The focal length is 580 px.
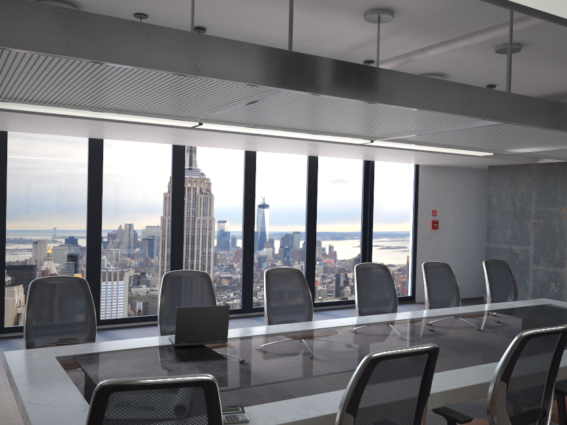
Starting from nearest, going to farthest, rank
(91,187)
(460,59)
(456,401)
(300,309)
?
(456,401) < (300,309) < (460,59) < (91,187)

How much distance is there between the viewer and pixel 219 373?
133 inches

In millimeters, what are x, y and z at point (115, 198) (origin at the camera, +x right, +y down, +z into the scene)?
(-2286, -195, 7965)

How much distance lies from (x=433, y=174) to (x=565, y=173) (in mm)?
2433

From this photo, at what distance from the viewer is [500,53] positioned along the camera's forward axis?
226 inches

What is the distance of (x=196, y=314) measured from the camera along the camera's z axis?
3951mm

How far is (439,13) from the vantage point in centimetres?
475

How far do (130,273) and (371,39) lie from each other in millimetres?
4630

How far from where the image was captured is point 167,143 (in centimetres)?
795

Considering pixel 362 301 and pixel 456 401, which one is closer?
pixel 456 401

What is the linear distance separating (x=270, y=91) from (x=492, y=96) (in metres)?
1.49

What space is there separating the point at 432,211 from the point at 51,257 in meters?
6.64

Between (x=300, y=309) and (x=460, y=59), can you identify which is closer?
(x=300, y=309)

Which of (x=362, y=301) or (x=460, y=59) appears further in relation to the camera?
(x=460, y=59)

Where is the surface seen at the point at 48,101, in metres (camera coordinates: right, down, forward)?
(-1.40, -0.66, 3.51)

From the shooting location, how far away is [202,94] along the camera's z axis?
314 cm

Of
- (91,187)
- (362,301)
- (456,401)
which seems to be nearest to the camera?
(456,401)

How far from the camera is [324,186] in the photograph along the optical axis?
31.7 ft

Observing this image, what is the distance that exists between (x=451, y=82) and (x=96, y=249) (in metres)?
5.80

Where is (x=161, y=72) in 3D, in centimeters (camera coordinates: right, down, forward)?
(-55, -63, 264)

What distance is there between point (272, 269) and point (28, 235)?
3839mm

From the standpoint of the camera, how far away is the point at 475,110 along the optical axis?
3.50m

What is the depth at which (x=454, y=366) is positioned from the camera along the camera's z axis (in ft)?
11.8
